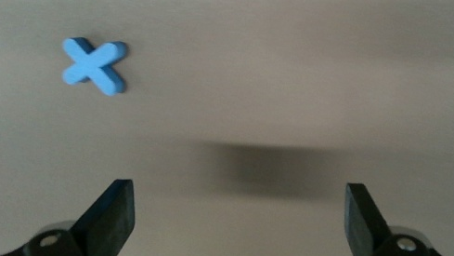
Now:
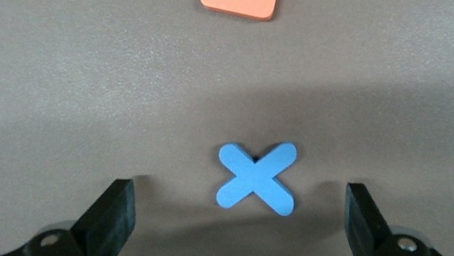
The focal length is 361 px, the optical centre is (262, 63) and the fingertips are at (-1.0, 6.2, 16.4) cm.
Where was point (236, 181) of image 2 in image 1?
[75, 67]
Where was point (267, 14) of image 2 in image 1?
out of view
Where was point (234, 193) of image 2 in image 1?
[74, 74]
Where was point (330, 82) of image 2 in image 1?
out of view
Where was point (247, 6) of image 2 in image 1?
out of view
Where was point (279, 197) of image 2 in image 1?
[105, 82]
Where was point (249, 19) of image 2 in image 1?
out of view
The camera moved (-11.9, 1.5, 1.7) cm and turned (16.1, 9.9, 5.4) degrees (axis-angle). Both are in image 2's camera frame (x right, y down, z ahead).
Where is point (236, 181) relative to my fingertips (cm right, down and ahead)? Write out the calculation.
Match in image 1: (75, 67)
Lens distortion: small
Corrected for the turn = (75, 67) rotated by (-16.1, -9.9, -5.4) degrees = (-20, 203)
Disparity in x = -20 − 236 = -256 px
Pixels from centre = -20 − 262 = -282 px
Depth = (focal length × move right − pixels from centre × move ahead) ÷ disparity = (361 × (-11.9) − (-282) × 1.7) ÷ (-256) = (-4295.9 − (-479.4)) ÷ (-256) = -3816.5 ÷ (-256) = 14.9 cm
Right of the camera = (x − centre x) × depth ÷ focal length = (236 − 262) × 14.9 ÷ 361 = -1.1 cm
Down from the camera = (y − centre y) × depth ÷ focal length = (181 − 63) × 14.9 ÷ 361 = 4.9 cm
From the fingertips = (right, down, depth) − fingertips = (-1.1, 4.9, 14.9) − (-1.0, 6.2, 16.4) = (-0.1, -1.3, -1.5) cm
If I closed now, would that point be between the fingertips? maybe
